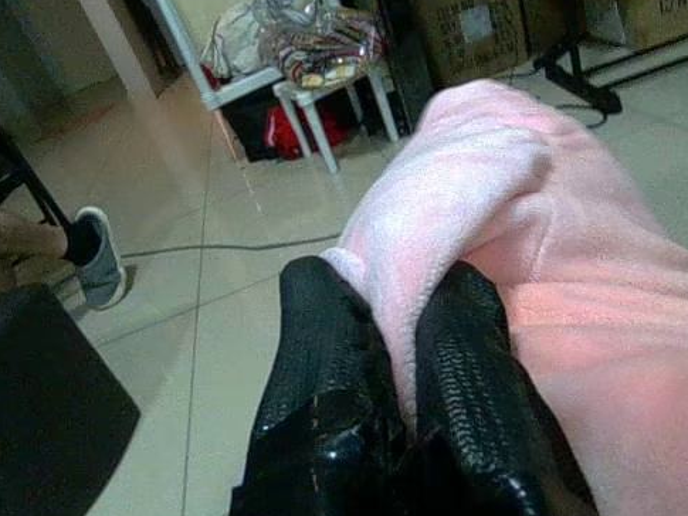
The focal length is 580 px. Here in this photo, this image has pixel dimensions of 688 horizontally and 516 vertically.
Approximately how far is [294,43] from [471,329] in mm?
1549

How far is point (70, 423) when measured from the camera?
93.8 centimetres

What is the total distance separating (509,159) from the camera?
108 millimetres

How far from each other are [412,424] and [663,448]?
0.03 m

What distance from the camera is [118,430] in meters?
1.02

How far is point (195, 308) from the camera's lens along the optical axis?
132.4cm

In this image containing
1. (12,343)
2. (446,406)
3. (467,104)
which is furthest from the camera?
(12,343)

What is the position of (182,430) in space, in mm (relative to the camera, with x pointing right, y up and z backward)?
(-279, -298, -1016)

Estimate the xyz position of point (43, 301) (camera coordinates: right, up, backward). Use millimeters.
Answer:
(-486, -70, -936)

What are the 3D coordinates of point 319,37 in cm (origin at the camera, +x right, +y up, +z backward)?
(-6.0, 56.7, -146.6)

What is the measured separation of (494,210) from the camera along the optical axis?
0.319 feet

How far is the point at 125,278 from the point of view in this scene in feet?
5.13

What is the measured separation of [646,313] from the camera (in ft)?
0.33

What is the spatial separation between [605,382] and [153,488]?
98.6cm

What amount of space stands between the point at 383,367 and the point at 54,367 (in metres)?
0.99

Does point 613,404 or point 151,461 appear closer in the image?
point 613,404

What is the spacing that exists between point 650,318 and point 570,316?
14 millimetres

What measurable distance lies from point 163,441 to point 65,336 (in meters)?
0.24

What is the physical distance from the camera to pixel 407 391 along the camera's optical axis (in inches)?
2.80

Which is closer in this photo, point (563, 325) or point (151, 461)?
point (563, 325)

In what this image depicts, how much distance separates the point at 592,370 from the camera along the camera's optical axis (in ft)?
0.28

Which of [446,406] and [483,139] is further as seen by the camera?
[483,139]

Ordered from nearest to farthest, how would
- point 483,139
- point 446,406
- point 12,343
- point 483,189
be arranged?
point 446,406
point 483,189
point 483,139
point 12,343
